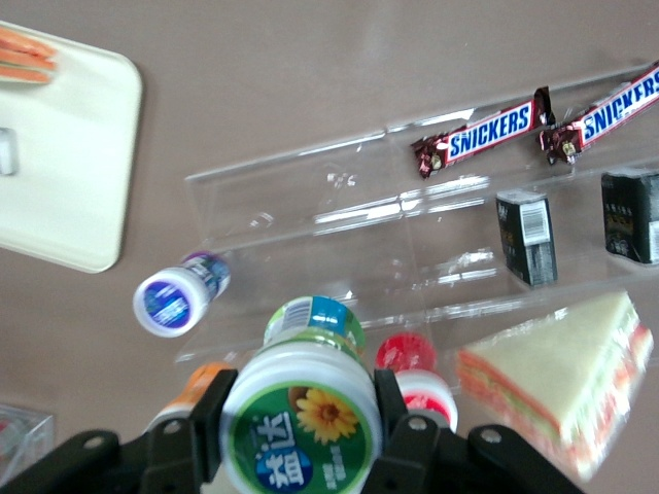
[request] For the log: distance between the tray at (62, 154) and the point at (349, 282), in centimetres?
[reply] 38.6 centimetres
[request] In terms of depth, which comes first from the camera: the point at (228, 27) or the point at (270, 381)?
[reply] The point at (270, 381)
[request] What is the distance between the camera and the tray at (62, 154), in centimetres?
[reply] 48.3 centimetres
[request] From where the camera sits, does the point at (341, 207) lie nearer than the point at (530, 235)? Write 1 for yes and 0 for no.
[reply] 0
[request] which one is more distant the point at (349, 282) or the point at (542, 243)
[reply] The point at (349, 282)
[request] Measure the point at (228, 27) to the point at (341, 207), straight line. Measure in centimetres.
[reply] 23.6 centimetres
